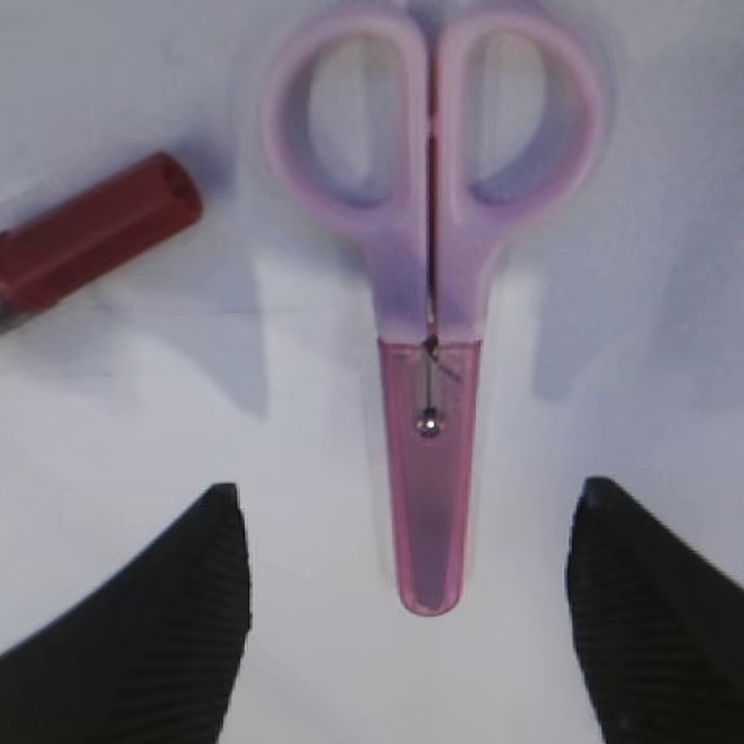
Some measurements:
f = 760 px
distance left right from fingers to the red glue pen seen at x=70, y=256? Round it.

5 cm left.

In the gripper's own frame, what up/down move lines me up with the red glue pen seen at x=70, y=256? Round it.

4 cm up.

